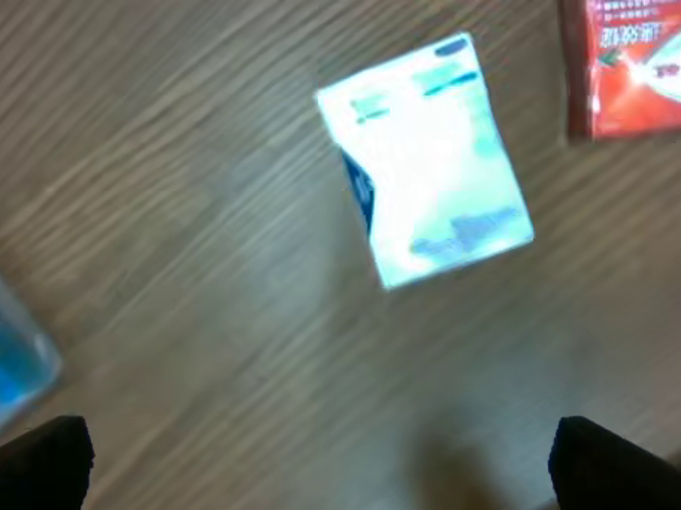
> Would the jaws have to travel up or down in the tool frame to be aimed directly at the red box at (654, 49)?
Up.
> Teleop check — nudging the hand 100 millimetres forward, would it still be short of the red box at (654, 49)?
Yes
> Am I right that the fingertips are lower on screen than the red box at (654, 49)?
Yes.
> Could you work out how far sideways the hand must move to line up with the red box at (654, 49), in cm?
17.2 centimetres right.
